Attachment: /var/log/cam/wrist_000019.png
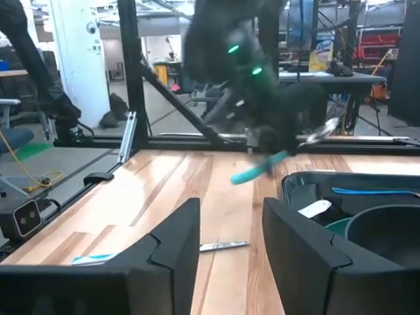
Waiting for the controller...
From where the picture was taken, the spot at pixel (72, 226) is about forty-four centimetres away.
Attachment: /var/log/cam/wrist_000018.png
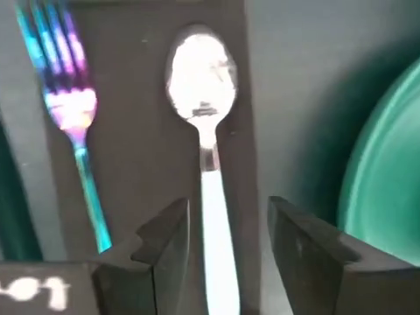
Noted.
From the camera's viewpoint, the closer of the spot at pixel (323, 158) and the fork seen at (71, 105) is the fork seen at (71, 105).
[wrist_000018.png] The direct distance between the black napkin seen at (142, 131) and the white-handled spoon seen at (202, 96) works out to four centimetres.
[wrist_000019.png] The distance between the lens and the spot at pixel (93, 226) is forty-four centimetres.
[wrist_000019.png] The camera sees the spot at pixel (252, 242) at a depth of thirty-nine centimetres.
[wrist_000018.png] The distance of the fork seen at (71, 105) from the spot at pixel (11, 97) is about three centimetres.
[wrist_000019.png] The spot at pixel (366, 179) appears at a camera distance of fifty-five centimetres.
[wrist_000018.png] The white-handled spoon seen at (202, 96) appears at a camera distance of sixteen centimetres.
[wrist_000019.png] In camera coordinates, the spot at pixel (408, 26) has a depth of four hundred sixteen centimetres.
